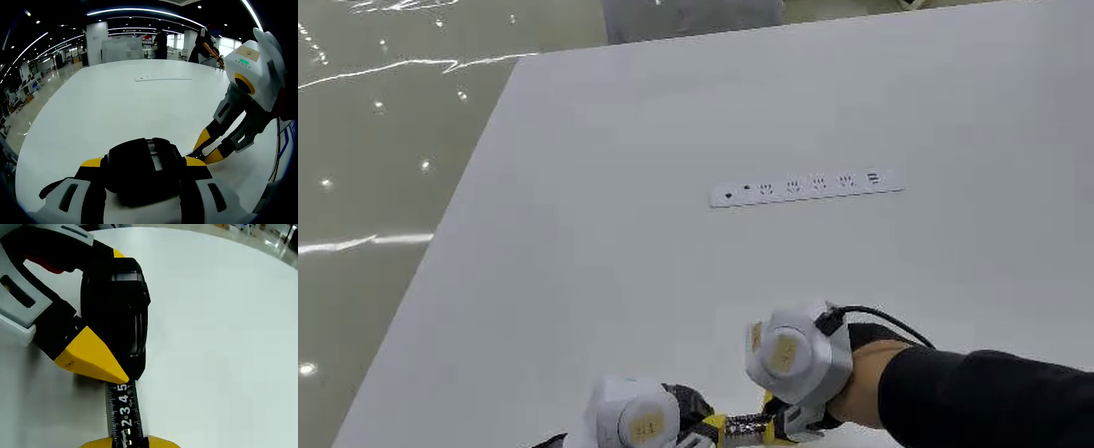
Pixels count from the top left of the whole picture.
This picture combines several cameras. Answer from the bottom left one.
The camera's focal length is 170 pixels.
- Guess how far the case at (117, 309) is from the lens. (in metres)
- about 0.098 meters
- Guess how far point (20, 410) is from the lens. (in metres)
- about 0.109 meters
- Guess how far point (43, 301) is from the lens. (in metres)
- about 0.077 meters
- Guess how far point (185, 226) is from the lens. (in metres)
- about 2.371 meters
- Guess how far point (80, 358) is from the lens. (in metres)
- about 0.085 meters
- Guess how far point (256, 277) is from the lens. (in metres)
- about 0.269 meters
